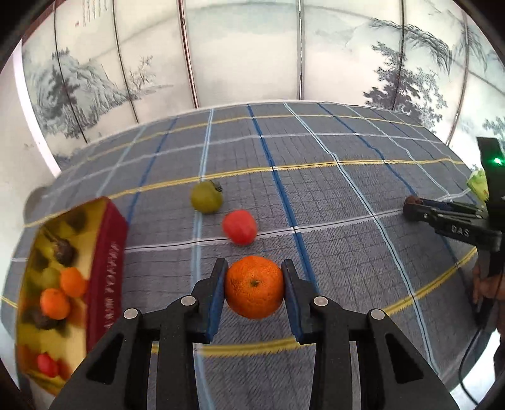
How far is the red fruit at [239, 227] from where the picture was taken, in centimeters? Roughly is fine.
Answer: 18 centimeters.
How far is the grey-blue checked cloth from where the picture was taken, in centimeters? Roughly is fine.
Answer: 22 centimeters.
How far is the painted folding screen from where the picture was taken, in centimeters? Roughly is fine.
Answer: 61 centimeters.
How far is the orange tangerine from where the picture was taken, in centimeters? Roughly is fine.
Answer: 10 centimeters.
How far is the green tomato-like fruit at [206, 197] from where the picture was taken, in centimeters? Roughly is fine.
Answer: 20 centimeters.
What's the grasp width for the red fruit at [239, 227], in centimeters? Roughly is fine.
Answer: 3 centimeters.
